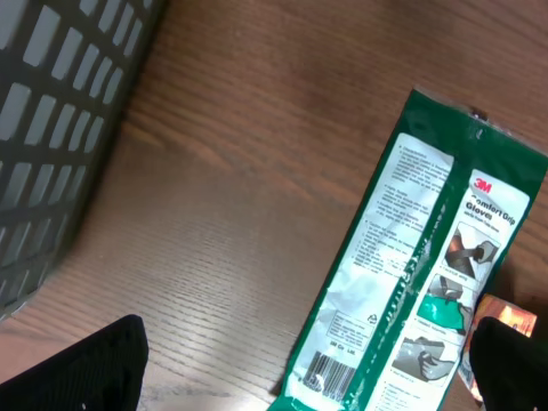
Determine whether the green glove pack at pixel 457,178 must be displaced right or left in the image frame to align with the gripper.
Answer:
Left
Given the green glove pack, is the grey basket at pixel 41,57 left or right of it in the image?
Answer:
Left
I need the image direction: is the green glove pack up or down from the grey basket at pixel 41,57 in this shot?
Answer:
Down
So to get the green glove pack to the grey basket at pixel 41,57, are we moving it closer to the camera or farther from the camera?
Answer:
Closer
